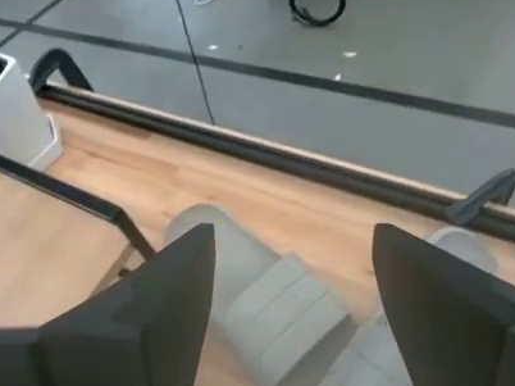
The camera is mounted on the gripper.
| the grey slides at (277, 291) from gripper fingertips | 262mm |
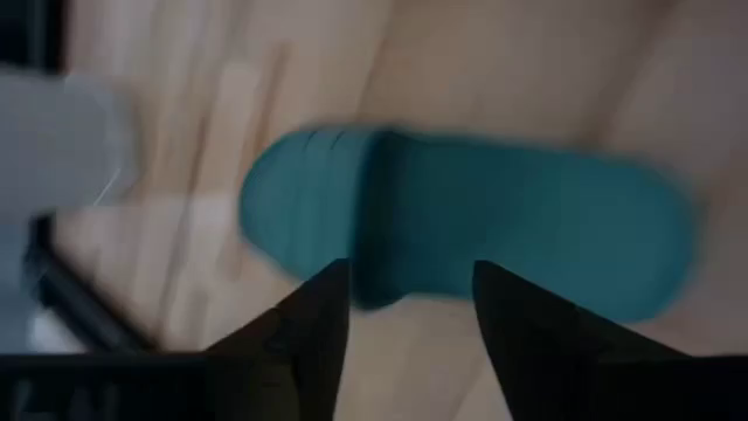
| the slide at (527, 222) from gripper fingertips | 108mm |
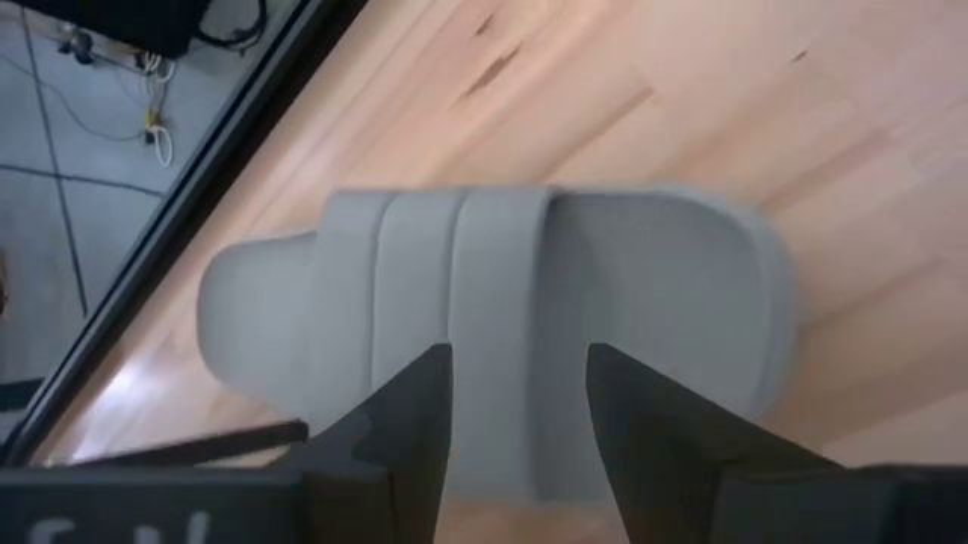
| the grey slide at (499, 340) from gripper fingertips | 28mm |
